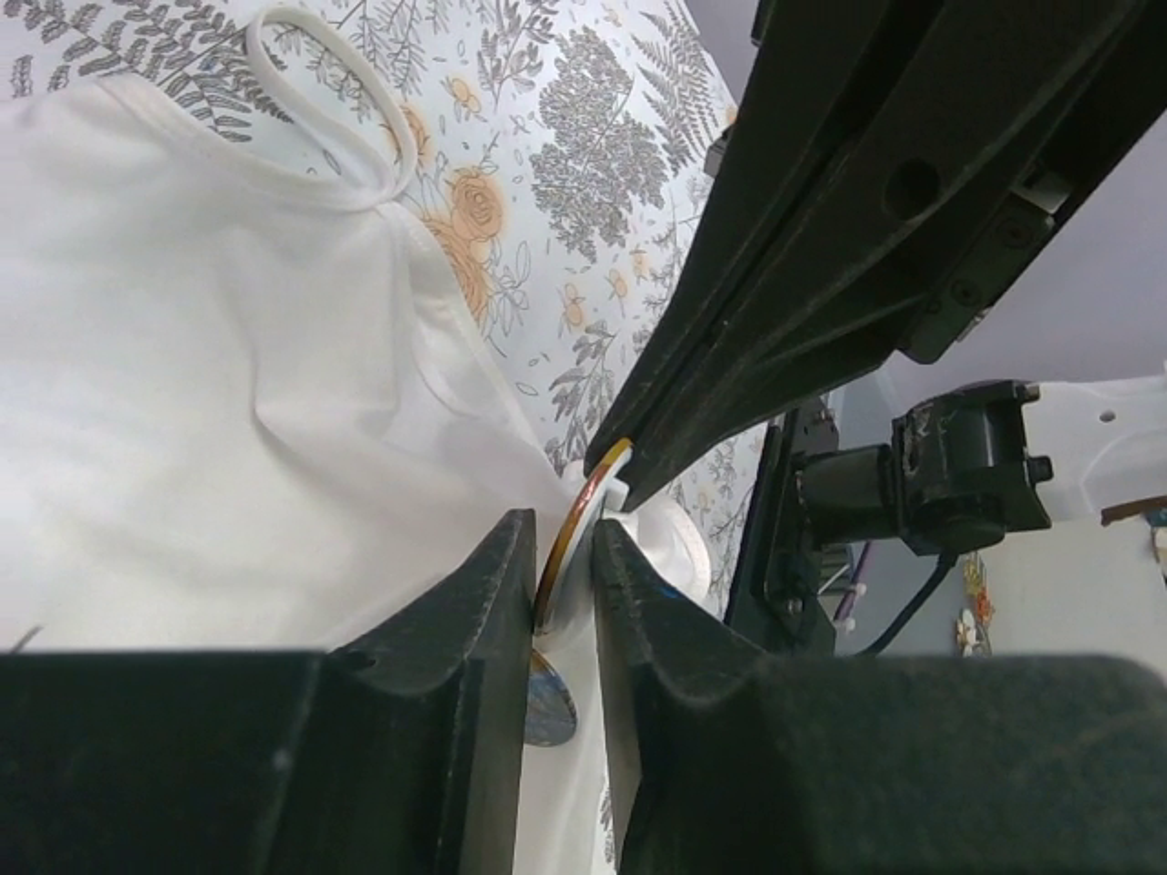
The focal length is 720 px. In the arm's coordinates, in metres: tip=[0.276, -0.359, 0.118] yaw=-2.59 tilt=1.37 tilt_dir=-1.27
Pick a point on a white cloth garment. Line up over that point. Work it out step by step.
White cloth garment: at (261, 438)
Spot straight below the gripper: (318, 581)
Offset right in the picture ~ -0.023 m
Offset up in the picture ~ 0.037 m
Picture right, in the arm's axes = (cos(yaw), sin(yaw)) = (cos(-2.59), sin(-2.59)) = (-0.852, -0.524)
Picture up, in the arm's axes = (-sin(yaw), cos(yaw)) = (0.524, -0.852)
Move = offset right * picture right + offset up * picture up = -0.023 * (-0.852, -0.524) + 0.037 * (0.524, -0.852) = (0.039, -0.019) m
New position = tip + move = (0.276, -0.359) + (0.039, -0.019) = (0.315, -0.378) m
Distance to move = sqrt(0.039**2 + (-0.019)**2) = 0.043 m
Lined up before moving (within 0.02 m)? 0.043 >= 0.02, so no
